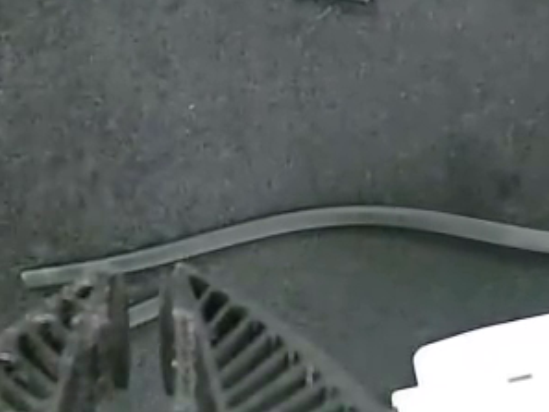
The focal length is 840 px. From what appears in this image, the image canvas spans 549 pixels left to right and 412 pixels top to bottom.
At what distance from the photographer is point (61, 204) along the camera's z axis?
0.639 feet

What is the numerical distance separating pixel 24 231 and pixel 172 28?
6.0cm

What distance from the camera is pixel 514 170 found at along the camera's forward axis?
0.204m

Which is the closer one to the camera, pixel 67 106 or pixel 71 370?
pixel 71 370

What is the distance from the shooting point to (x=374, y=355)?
199 millimetres

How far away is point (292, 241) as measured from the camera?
19.9cm

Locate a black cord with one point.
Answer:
[315,224]

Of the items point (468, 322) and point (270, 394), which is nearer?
point (270, 394)

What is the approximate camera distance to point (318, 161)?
0.656ft

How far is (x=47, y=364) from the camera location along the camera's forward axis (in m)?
0.109

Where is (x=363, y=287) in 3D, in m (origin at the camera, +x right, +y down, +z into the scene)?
(0.021, 0.019, 0.200)

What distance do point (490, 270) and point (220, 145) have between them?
0.069 m

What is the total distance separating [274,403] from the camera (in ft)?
0.345

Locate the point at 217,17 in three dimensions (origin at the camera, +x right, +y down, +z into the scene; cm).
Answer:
(-1.4, -4.5, 20.0)

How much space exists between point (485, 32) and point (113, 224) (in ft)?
0.325

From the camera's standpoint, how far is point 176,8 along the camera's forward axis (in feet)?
0.653
